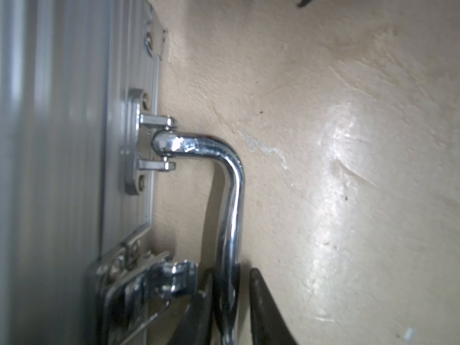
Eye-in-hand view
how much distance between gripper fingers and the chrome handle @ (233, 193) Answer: Approximately 4.3cm.
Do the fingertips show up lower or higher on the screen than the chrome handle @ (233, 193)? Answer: Lower.
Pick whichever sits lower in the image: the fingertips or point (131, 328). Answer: Point (131, 328).
